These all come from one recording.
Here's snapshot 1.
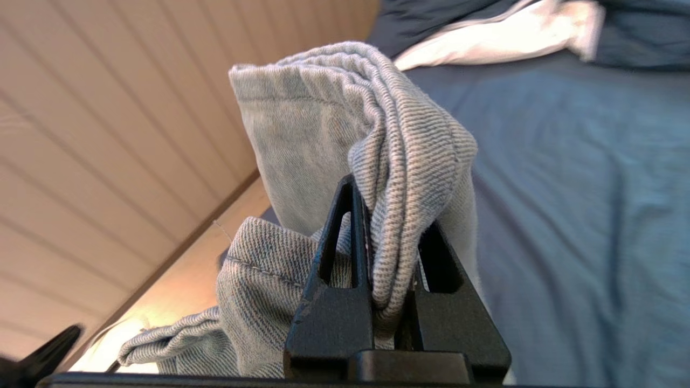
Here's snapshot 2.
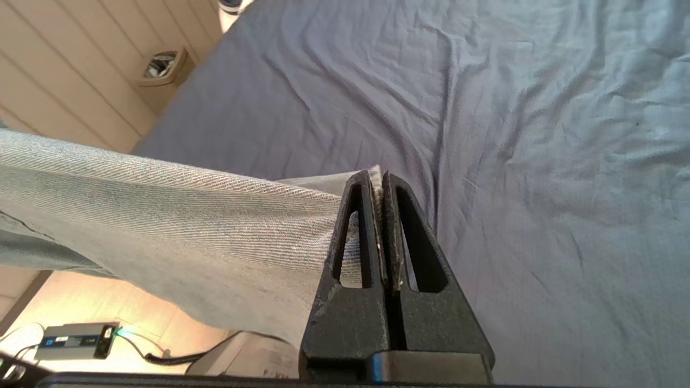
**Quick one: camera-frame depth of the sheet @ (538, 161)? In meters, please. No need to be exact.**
It's 0.56 meters away.

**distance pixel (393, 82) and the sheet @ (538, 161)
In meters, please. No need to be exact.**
I get 0.31 meters.

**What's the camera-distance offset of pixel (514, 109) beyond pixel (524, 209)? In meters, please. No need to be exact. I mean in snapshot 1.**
By about 0.17 meters.

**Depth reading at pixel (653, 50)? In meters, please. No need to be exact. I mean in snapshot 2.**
Roughly 0.65 meters.

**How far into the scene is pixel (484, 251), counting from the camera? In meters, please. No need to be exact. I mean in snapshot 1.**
It's 0.61 meters away.

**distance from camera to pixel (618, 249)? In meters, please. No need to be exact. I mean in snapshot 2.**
Approximately 0.48 meters.

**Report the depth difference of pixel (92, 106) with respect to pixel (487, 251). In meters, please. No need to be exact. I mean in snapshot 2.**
The gap is 0.88 meters.

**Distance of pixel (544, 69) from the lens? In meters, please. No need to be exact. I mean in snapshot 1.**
The depth is 0.87 meters.

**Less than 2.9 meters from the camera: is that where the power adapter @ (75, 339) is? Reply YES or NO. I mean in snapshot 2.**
YES.

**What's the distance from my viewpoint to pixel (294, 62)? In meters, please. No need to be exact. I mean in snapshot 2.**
Roughly 0.78 meters from the viewpoint.

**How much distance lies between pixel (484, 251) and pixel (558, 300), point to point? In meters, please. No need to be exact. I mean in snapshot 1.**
Around 0.13 meters.

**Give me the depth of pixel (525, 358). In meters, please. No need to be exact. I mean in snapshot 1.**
0.50 meters.

